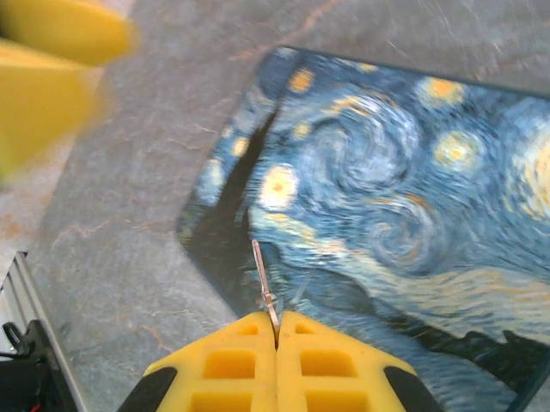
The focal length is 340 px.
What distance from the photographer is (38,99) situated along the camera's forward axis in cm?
9.0

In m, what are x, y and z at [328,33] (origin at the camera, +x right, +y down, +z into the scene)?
(0.040, -0.137, 0.269)

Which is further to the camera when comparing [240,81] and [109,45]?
[240,81]

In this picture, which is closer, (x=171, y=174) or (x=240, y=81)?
(x=240, y=81)

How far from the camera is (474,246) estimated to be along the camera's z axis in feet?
0.33

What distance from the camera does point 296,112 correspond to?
0.16 meters

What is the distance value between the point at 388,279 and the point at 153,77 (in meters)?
0.44

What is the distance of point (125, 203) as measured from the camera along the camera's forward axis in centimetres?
40.8

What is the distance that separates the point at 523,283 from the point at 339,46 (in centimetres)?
22.1

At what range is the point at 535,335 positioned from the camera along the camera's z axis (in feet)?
0.29

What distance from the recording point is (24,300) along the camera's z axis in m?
0.54

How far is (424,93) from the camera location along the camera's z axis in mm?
124

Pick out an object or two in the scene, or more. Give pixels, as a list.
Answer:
- key (264, 278)

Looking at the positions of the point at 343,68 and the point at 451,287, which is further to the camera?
the point at 343,68

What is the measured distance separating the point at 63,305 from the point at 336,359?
487 millimetres

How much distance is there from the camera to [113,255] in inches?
15.46

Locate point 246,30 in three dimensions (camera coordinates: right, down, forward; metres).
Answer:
(-0.033, -0.178, 0.344)

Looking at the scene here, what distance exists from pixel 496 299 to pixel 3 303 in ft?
2.50
